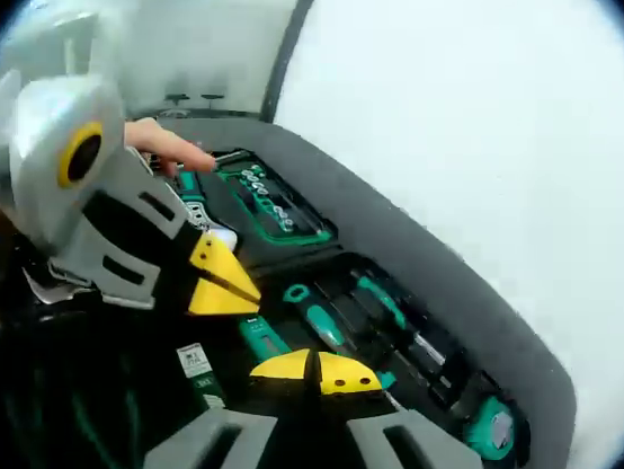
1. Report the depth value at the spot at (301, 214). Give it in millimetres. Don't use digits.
Two hundred seventy-six millimetres.
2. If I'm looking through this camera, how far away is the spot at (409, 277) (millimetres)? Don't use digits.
Two hundred fifty-six millimetres.
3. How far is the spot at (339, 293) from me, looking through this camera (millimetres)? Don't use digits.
One hundred ninety-one millimetres.
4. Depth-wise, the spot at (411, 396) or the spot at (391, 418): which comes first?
The spot at (391, 418).
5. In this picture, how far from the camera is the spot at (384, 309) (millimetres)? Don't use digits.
One hundred ninety millimetres.
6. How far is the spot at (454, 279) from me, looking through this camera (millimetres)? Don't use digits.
Two hundred ninety-two millimetres.
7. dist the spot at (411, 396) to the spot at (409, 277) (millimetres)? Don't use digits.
One hundred fifty-two millimetres.
